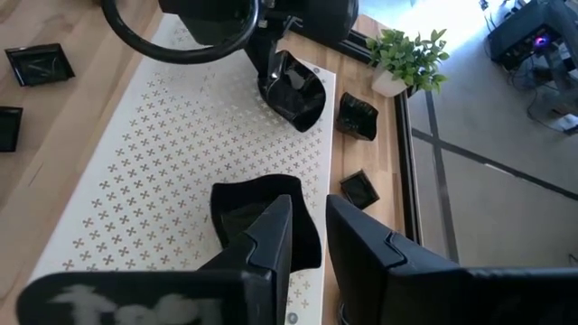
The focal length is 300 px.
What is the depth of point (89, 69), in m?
0.437
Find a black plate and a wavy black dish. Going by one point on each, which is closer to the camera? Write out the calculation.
Black plate: pixel (358, 189), depth ≈ 52.7 cm
Wavy black dish: pixel (292, 89), depth ≈ 33.9 cm
Comparison: 33.9 < 52.7
Closer to the camera: wavy black dish
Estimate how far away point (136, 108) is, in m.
0.281
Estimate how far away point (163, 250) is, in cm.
24.1
